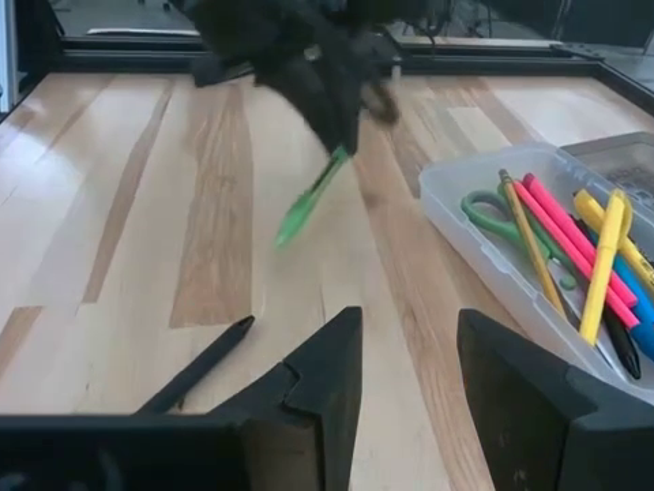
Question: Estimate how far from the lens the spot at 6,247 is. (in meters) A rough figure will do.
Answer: 0.31

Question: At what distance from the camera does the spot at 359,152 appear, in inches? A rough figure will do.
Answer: 17

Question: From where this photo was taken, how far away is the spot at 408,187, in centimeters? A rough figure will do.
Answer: 38

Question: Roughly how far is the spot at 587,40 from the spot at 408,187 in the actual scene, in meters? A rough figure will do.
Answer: 4.23

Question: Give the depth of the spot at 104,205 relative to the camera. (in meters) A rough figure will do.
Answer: 0.35

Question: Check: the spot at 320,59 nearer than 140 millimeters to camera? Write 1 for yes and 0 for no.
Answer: 0

